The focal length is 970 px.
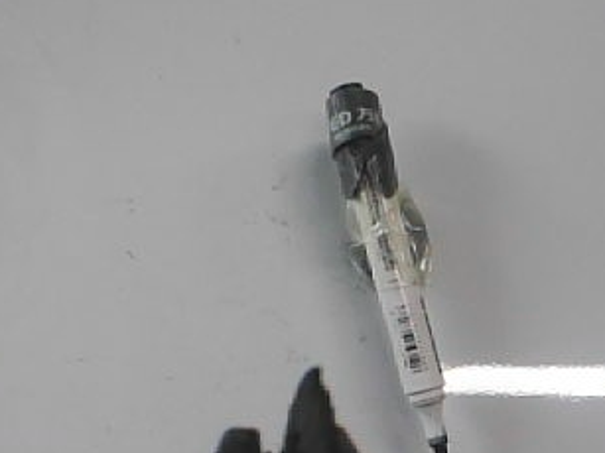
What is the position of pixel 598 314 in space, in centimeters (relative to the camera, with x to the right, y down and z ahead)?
(10.8, 3.2, 35.5)

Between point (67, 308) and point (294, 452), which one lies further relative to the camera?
point (67, 308)

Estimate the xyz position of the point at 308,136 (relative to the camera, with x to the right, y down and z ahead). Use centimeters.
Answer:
(0.2, -3.4, 37.5)

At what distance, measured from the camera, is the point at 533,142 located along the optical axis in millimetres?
371

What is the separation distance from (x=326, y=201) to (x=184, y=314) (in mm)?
68

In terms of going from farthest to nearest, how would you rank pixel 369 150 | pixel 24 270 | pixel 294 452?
pixel 24 270, pixel 369 150, pixel 294 452

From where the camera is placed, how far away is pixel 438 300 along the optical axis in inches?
14.12

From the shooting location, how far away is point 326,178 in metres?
0.372

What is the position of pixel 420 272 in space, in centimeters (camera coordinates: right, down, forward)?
(4.3, 1.7, 34.9)

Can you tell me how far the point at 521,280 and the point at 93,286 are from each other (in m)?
0.160

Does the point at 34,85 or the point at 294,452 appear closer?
the point at 294,452

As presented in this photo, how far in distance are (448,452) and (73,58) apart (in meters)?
0.208

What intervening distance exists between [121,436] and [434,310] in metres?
0.124

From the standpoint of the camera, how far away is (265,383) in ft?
1.164

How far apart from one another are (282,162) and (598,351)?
136 mm

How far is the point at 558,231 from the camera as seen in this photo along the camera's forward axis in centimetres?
36.3

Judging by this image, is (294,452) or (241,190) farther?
(241,190)

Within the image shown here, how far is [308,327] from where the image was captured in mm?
359

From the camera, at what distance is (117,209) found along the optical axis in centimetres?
37.1

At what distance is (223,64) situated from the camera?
1.255ft

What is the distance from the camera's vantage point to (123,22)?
1.270ft

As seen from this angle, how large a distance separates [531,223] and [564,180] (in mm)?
21

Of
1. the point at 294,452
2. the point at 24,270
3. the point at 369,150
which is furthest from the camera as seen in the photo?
the point at 24,270
